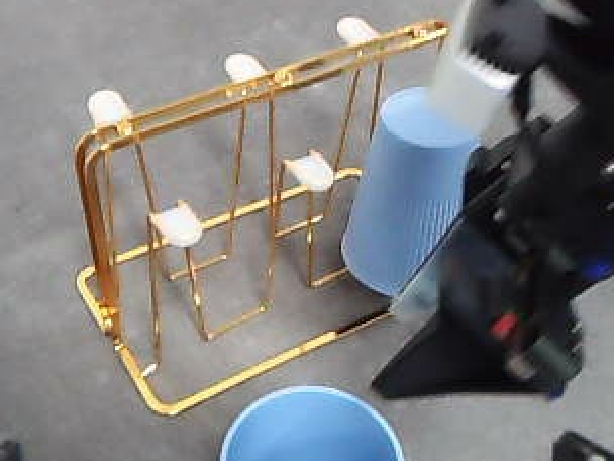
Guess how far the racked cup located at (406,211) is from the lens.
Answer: 0.536 meters
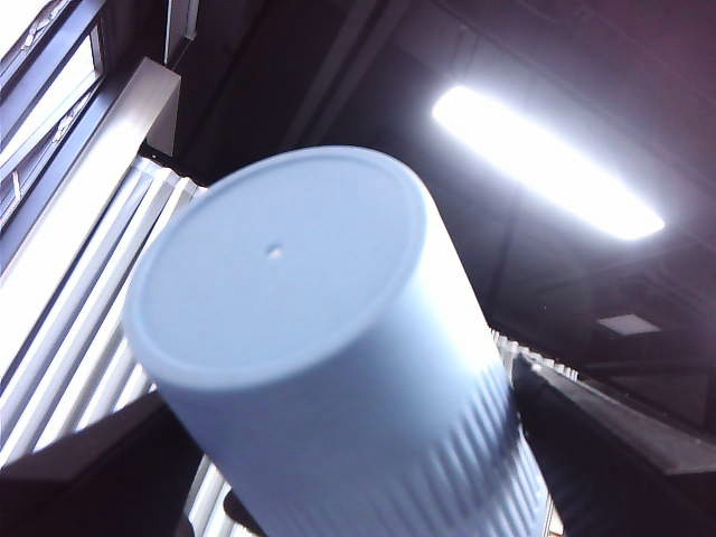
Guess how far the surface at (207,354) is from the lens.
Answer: 0.082 meters
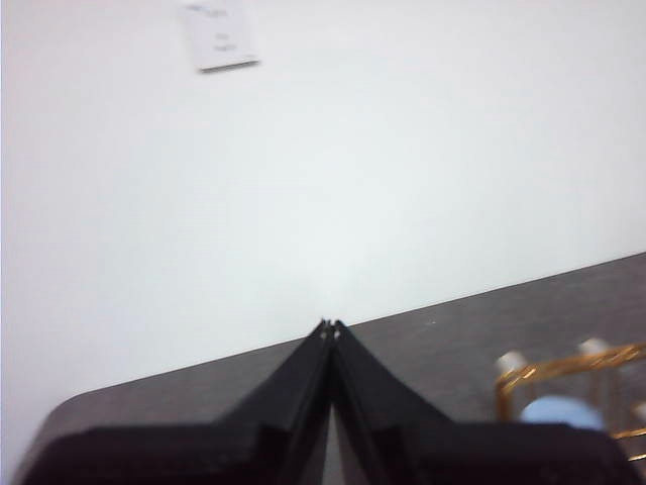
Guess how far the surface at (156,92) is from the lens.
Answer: 0.663 meters
